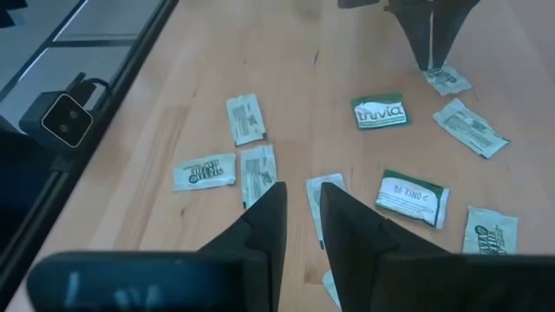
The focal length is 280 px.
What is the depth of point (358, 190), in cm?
24.3
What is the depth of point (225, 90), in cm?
33.0
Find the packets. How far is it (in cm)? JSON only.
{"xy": [251, 169], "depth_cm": 26.5}
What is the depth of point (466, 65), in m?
0.308
